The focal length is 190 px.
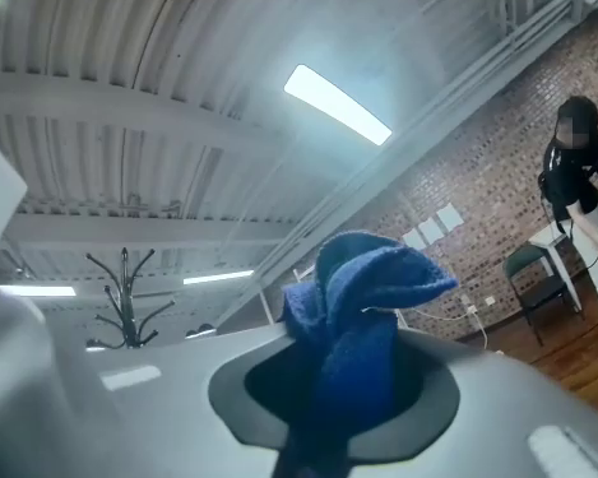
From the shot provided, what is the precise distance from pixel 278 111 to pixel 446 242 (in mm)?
2350

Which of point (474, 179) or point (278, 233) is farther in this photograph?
point (278, 233)

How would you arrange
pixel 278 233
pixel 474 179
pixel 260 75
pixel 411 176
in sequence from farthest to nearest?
pixel 278 233 > pixel 411 176 > pixel 474 179 > pixel 260 75

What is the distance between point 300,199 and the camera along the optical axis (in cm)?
310.8

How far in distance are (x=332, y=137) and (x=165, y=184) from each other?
1.963 meters

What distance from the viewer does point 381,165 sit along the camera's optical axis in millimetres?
2223

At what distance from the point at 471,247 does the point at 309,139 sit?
88.94 inches

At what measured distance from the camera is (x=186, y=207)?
236.6 cm

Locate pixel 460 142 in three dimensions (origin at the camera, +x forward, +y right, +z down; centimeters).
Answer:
(160.8, 188.9, -116.0)

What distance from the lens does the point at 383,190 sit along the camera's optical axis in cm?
245.4

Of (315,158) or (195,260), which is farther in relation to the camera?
(195,260)

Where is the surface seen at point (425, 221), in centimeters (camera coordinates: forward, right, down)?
(203.4, 154.6, -20.7)

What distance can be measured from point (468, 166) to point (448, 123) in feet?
2.050

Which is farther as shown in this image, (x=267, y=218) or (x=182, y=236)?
(x=267, y=218)

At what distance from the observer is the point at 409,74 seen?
145.8 centimetres

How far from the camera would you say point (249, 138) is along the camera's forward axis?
1.576 meters

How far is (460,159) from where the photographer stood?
163.7 centimetres

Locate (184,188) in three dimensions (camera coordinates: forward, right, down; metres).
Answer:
(2.083, -1.334, -0.557)

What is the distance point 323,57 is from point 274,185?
5.444 ft

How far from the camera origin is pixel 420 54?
3.625 ft

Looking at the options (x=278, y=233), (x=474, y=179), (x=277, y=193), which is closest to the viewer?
(x=474, y=179)

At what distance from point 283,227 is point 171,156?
87.16 inches

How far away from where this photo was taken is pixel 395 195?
91.05 inches
